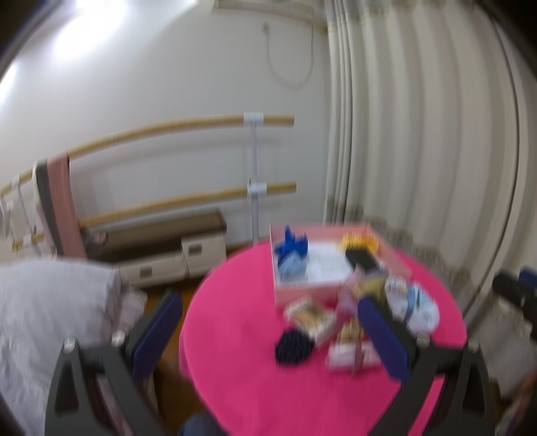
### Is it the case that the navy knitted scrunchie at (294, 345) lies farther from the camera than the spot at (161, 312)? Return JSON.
{"estimate": true}

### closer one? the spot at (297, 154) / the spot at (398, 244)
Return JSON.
{"estimate": "spot at (398, 244)"}

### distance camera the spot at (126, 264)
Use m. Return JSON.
{"estimate_m": 1.26}

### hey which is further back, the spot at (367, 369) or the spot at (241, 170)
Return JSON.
{"estimate": "spot at (241, 170)"}

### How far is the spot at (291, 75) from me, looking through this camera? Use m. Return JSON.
{"estimate_m": 1.44}

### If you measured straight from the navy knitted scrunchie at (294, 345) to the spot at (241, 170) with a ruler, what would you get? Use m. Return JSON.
{"estimate_m": 1.57}

